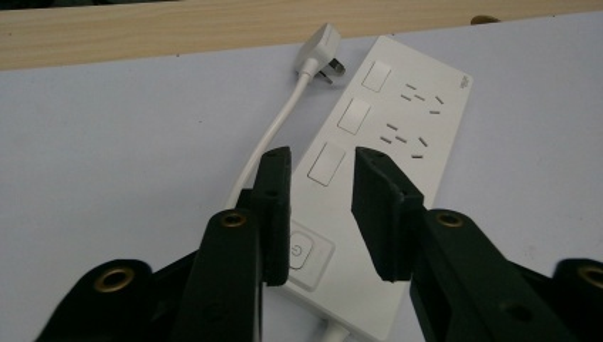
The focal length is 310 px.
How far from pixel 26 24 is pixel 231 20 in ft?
0.597

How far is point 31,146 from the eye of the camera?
0.203 m

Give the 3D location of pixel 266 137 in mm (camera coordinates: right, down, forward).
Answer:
(-21, -21, 198)

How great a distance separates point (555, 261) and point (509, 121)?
11.9 cm

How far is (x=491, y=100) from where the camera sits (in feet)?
0.901

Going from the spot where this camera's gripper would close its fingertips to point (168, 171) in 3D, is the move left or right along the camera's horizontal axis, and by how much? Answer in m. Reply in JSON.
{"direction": "left", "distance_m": 0.099}

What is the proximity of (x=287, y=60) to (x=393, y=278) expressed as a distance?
22.6 cm

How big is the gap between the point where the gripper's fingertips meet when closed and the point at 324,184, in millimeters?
77

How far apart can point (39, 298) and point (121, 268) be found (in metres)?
0.153

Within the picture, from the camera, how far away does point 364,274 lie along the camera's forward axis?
167mm

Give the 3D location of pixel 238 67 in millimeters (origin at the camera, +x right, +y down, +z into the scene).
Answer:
(-52, -86, 258)

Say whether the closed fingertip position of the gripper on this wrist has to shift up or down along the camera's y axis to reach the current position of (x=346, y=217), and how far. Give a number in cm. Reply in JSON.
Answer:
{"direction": "down", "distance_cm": 2.1}

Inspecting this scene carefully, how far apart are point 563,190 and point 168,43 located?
35.9 centimetres

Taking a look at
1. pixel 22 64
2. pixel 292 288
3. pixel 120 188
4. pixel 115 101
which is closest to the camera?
pixel 292 288

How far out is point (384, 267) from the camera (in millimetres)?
85

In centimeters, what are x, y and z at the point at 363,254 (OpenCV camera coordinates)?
(3.5, 4.7, 17.2)

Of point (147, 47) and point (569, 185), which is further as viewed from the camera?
point (147, 47)

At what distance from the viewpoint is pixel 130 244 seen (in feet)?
0.598

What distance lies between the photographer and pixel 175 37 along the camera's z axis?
0.290 meters

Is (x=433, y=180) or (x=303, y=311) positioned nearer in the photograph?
(x=303, y=311)

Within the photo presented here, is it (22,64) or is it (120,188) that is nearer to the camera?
(120,188)

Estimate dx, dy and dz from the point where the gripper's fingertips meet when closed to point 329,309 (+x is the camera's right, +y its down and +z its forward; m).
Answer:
(0.004, 0.065, 0.045)

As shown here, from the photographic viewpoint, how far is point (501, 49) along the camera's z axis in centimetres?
30.9

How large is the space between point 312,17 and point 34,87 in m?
0.252

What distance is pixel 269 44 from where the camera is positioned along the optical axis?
0.299 meters

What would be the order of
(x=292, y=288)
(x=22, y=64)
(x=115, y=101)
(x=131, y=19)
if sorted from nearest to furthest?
(x=292, y=288)
(x=115, y=101)
(x=22, y=64)
(x=131, y=19)

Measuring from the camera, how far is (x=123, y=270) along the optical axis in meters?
0.062
